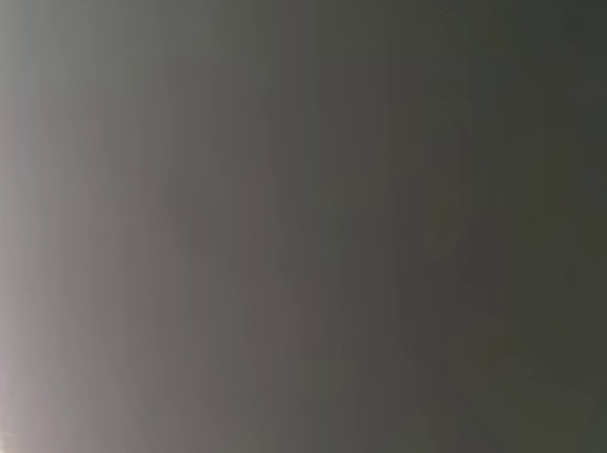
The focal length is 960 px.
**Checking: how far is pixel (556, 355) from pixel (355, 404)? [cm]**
1.0 cm.

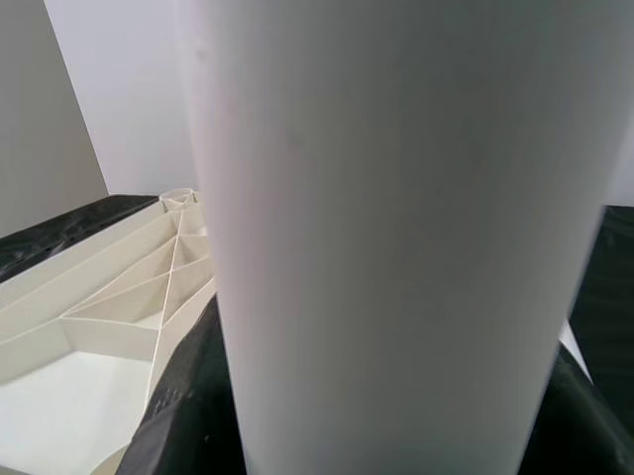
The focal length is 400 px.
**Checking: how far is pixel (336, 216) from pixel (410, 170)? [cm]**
0.9 cm.

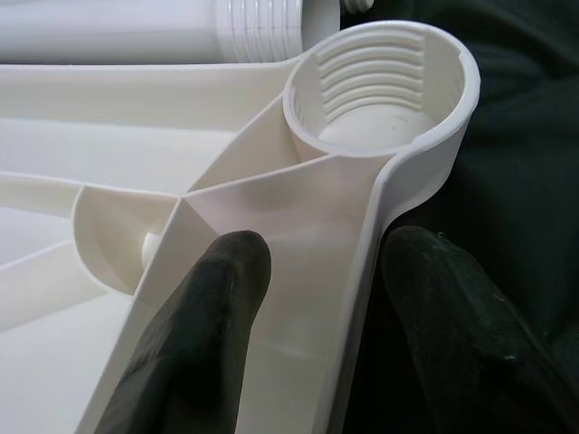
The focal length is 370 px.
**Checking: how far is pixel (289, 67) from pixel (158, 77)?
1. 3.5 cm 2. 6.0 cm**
2

